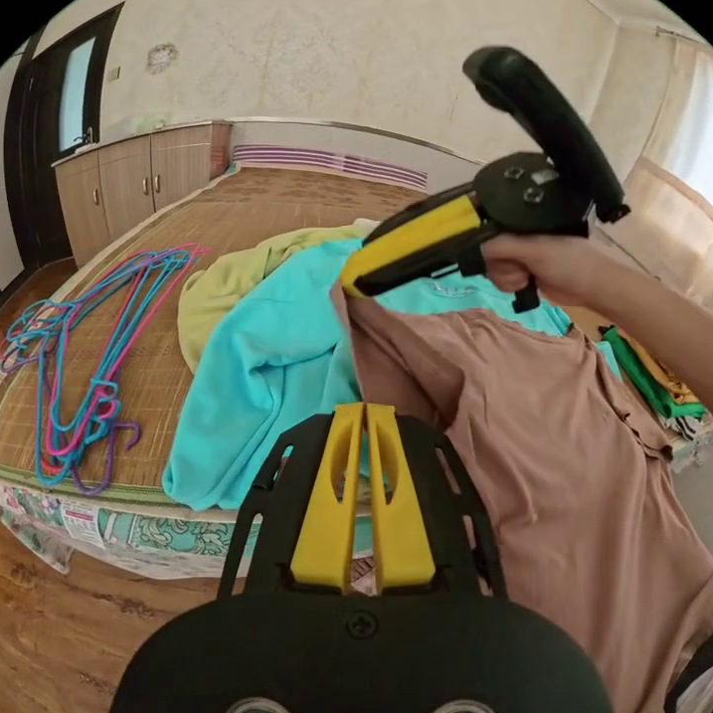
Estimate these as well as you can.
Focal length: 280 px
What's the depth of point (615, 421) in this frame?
The depth of point (615, 421) is 31.0 cm.
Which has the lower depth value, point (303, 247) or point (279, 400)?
Of point (303, 247) and point (279, 400), the one in front from the camera's view is point (279, 400).
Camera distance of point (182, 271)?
Looking through the camera, point (182, 271) is about 43.4 cm away.
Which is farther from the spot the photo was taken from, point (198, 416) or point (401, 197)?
Of point (198, 416) and point (401, 197), the camera is farther from point (401, 197).
